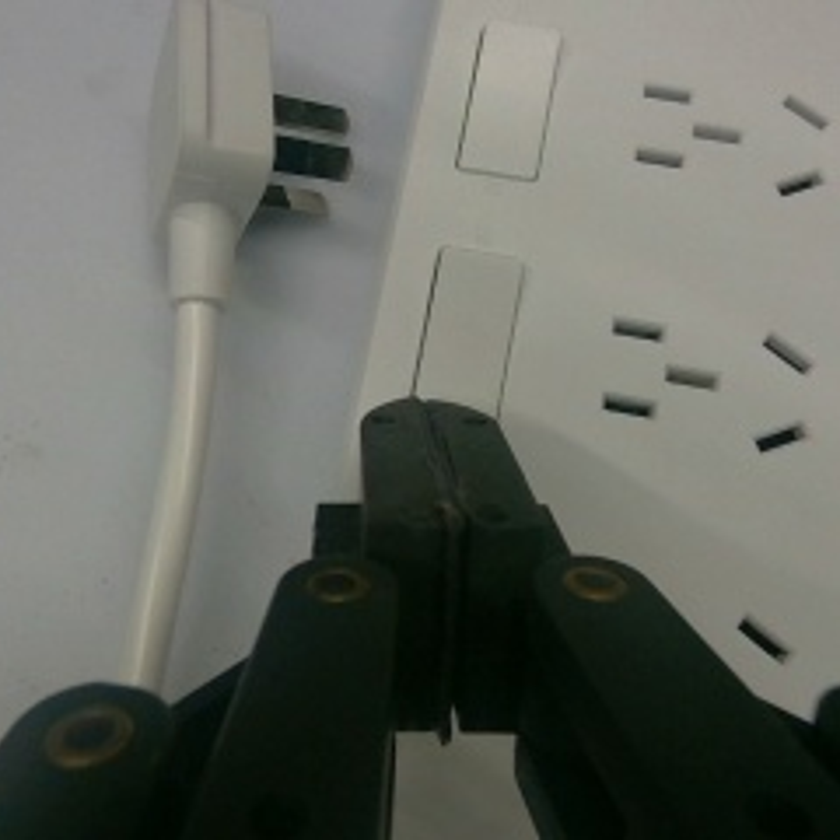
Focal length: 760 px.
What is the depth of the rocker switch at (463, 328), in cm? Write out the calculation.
Real span ≈ 1.4 cm
Opposite edges: (424, 321), (513, 338)
Span in the image = √((513 − 424)² + (338 − 321)²) = 91 px
Depth = focal length × real span / span in the image = 760 × 1.4 / 91 = 11.7 cm
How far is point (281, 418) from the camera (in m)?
0.145
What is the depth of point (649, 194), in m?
0.125
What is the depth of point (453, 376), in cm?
11.9
